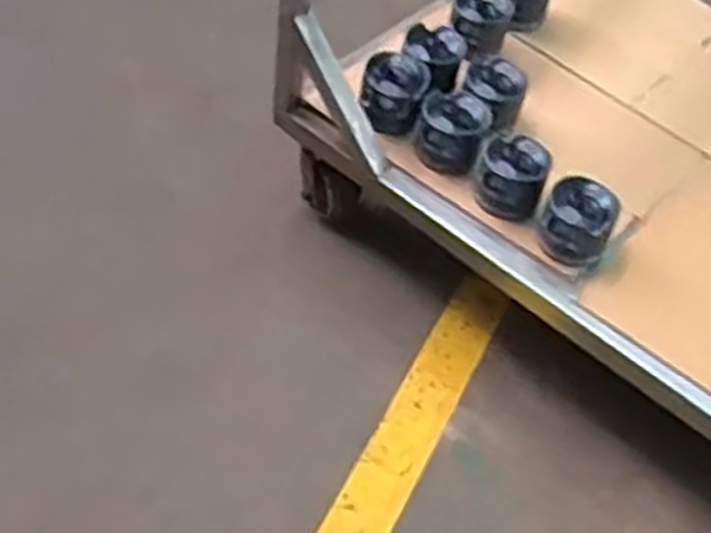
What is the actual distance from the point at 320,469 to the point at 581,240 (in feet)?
1.418

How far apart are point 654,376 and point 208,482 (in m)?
0.557

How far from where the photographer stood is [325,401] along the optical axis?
128.0 cm

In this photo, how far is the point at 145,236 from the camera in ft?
4.609

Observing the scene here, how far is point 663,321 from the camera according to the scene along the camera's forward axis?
117.6cm

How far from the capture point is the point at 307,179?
1438 mm

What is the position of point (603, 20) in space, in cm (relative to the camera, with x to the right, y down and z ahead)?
(39.0, -38.8, 152.8)

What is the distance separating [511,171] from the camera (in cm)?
123.8

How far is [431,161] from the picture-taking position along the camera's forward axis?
1.307m

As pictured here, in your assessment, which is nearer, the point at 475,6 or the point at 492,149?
the point at 492,149

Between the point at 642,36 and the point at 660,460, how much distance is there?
0.669 m

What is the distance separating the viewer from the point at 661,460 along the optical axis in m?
1.230

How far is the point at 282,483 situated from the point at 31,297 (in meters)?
0.430

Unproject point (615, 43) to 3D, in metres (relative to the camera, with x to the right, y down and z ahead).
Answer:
(0.401, -0.344, 1.495)

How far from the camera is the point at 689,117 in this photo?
1.410 meters

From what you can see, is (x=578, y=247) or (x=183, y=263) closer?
(x=578, y=247)

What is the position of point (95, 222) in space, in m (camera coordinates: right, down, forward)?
(-0.370, -0.062, 1.403)

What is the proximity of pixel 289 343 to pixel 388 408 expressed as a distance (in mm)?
166

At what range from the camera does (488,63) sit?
4.480ft

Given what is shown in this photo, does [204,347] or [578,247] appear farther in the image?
[204,347]

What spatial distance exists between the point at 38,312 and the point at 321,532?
0.482 meters
